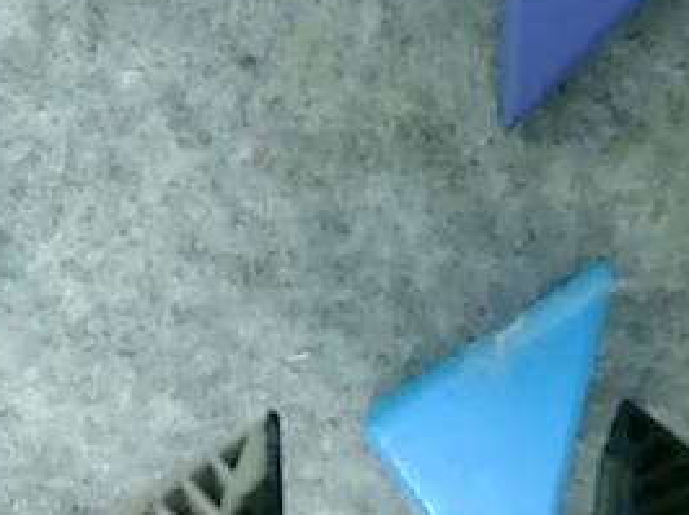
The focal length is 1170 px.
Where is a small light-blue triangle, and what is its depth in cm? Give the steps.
Position in the image: (496, 449)
Endpoints: (375, 409), (573, 457)
Apparent size = sqrt((573 - 375)^2 + (457 - 409)^2) = 204 px
Physical size ≈ 2.4 cm
Depth = focal length * physical size / apparent size = 1170 * 2.4 / 204 = 13.8 cm
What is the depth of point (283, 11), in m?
0.135
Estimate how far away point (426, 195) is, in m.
0.139
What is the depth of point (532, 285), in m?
0.141
